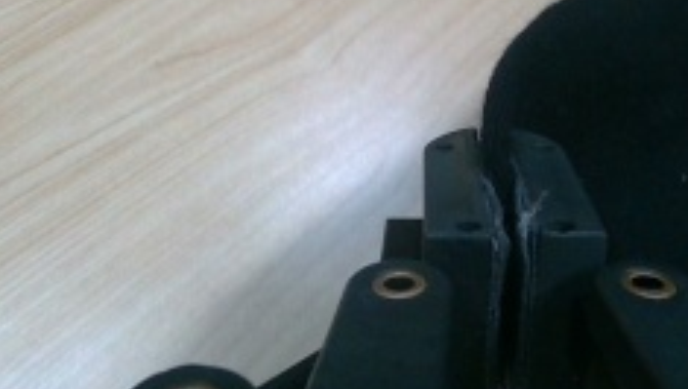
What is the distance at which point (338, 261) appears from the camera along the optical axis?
0.745ft

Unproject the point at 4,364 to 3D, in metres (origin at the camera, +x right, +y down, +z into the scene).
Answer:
(-0.101, 0.051, 0.207)

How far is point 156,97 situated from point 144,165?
0.031 m

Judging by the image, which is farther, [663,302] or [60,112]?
[60,112]

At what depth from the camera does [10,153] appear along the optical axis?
0.245 meters

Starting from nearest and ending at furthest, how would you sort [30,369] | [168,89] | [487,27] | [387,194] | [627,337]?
[627,337] → [30,369] → [387,194] → [168,89] → [487,27]

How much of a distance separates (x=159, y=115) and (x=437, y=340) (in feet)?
0.697

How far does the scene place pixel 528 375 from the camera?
0.081 meters

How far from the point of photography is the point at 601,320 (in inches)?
2.71

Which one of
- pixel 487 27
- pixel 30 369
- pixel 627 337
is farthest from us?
pixel 487 27

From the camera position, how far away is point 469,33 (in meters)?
0.286

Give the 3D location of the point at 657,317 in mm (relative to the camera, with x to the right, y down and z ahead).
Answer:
(34, 13, 65)

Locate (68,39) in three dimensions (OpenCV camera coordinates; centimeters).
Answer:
(-11.1, -6.4, 27.3)

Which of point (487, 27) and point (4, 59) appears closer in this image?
point (4, 59)

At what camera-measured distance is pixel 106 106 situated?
0.257 meters

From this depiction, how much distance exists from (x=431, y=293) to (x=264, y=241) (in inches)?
6.40

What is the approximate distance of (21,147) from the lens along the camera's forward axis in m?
0.246

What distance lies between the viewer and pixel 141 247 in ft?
0.746

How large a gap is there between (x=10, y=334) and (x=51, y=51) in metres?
0.118

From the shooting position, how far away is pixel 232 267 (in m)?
0.225

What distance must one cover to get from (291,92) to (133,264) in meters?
0.091

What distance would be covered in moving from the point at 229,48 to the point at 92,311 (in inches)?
4.71
